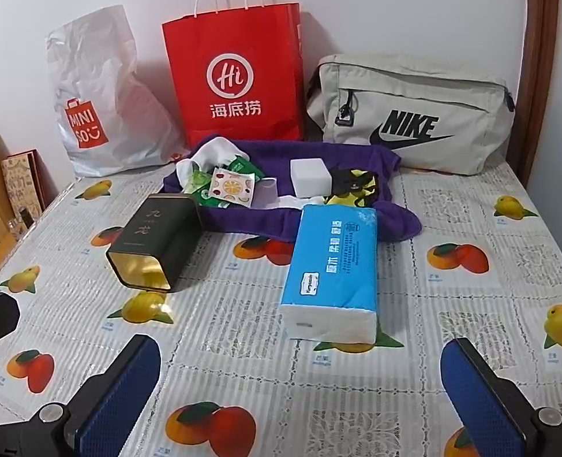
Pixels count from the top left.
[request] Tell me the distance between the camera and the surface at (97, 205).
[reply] 58.9 cm
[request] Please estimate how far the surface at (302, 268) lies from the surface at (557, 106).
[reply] 64.3 cm
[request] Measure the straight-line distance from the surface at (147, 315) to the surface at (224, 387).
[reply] 13.8 cm
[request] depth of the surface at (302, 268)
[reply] 34.4 cm
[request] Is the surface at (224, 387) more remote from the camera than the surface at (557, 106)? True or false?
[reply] false
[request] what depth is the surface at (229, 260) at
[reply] 45.0 cm
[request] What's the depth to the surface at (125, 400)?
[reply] 8.5 cm
